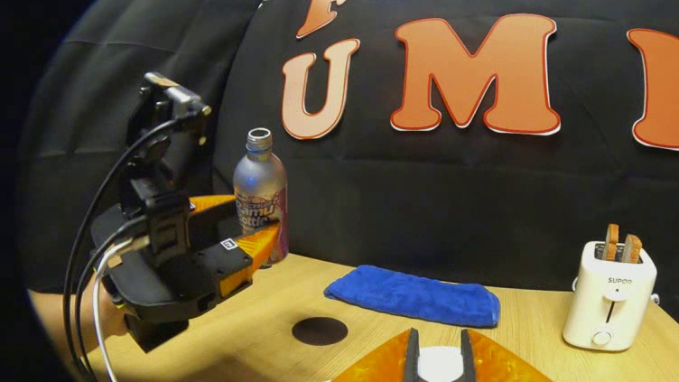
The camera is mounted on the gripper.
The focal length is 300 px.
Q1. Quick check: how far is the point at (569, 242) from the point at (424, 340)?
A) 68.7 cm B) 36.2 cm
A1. B

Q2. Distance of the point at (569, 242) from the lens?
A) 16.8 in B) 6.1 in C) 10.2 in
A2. A

